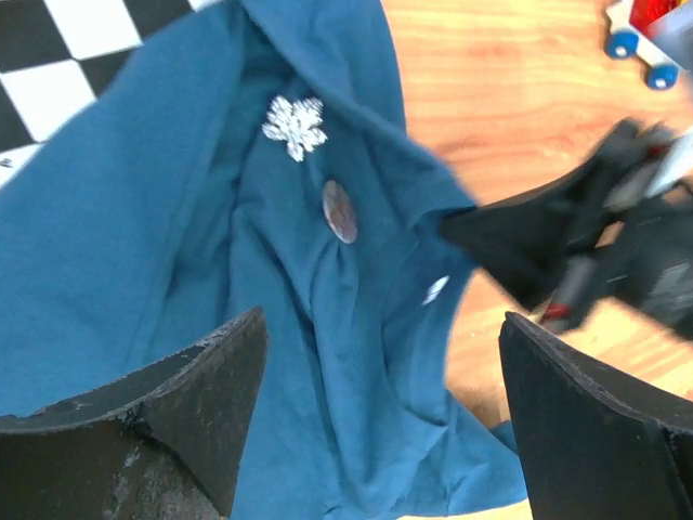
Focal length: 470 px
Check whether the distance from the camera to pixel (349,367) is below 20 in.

Yes

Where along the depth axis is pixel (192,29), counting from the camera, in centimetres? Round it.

It's roughly 28 cm from the lens.

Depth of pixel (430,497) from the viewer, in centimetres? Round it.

32 cm from the camera.

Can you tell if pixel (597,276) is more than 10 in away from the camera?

No

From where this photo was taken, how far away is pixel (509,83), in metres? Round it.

0.39 m.

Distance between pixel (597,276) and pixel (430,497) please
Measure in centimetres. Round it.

approx 21 cm

